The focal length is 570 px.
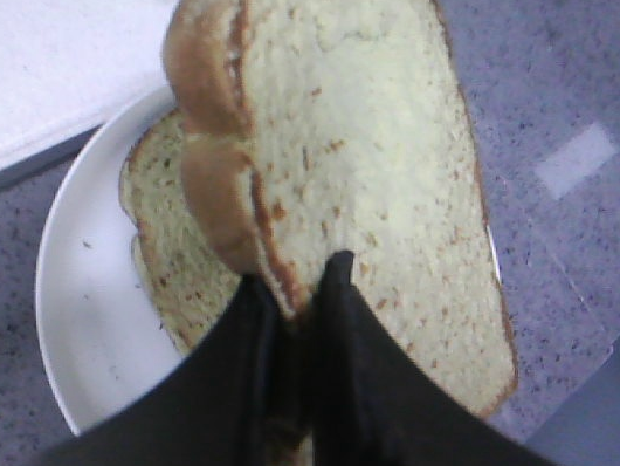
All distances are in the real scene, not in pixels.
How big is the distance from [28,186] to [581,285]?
0.26m

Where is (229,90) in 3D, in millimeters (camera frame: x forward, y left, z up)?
(102, 15, 26)

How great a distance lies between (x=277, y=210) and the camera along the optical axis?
109 millimetres

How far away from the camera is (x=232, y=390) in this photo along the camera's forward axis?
0.08 metres

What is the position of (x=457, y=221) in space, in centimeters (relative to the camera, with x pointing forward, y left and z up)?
(16.5, -4.2, 0.3)

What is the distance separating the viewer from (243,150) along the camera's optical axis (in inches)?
4.13

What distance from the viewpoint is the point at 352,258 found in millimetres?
126

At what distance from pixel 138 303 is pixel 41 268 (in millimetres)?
36

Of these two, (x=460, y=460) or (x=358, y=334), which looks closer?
(x=460, y=460)

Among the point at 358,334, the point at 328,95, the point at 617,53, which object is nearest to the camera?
the point at 358,334

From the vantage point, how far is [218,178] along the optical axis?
10.6 centimetres

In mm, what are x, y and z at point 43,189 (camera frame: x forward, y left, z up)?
(219, 102, 17)

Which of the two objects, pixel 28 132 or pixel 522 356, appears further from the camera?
pixel 522 356

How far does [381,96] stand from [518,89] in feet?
0.64

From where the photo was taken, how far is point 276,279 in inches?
4.30

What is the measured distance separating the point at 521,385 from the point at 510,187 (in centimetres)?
9.4

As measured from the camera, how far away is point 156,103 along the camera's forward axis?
219mm

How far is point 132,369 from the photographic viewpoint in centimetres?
21.5

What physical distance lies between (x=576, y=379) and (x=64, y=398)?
222 mm

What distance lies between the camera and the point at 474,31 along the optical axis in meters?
0.30

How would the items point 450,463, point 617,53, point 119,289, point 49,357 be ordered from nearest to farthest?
point 450,463
point 49,357
point 119,289
point 617,53

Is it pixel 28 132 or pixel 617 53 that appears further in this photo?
pixel 617 53

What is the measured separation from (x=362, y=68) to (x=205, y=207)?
5.0 cm
